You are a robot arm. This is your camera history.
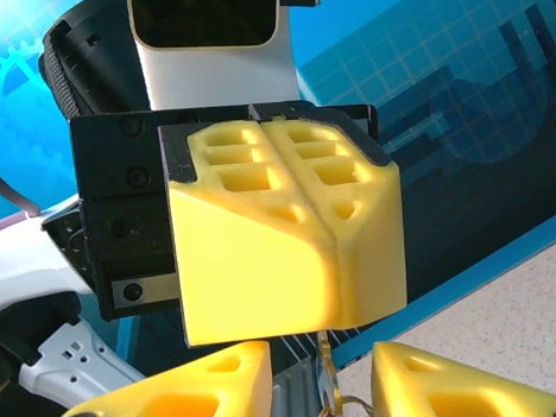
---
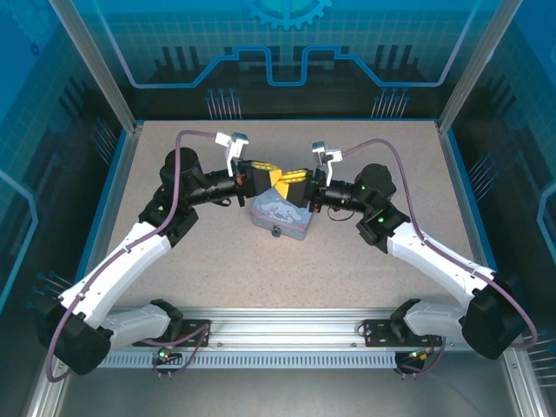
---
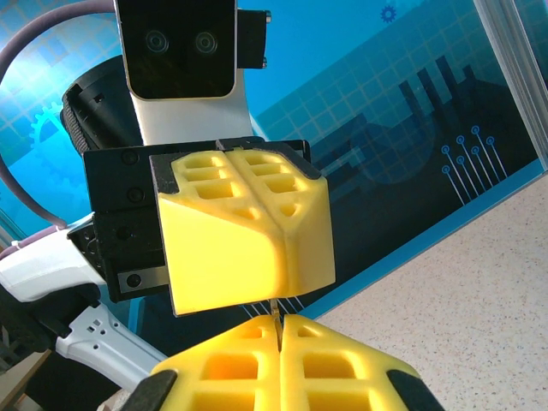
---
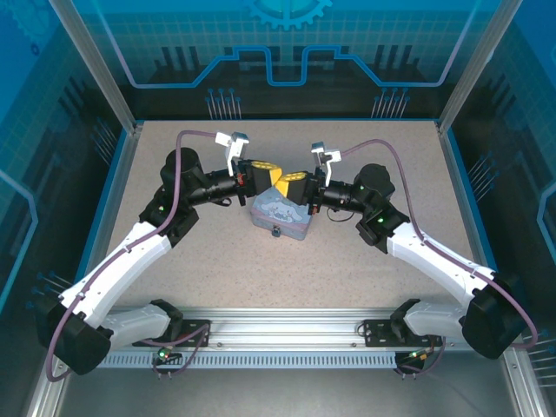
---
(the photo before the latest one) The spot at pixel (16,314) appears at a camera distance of 36.9 centimetres.
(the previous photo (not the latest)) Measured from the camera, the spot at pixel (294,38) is 63.5 centimetres away.
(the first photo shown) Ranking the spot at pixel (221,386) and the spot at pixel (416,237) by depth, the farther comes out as the spot at pixel (416,237).
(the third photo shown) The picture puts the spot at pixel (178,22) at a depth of 12.3 centimetres.
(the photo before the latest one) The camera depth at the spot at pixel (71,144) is 62.9 centimetres.
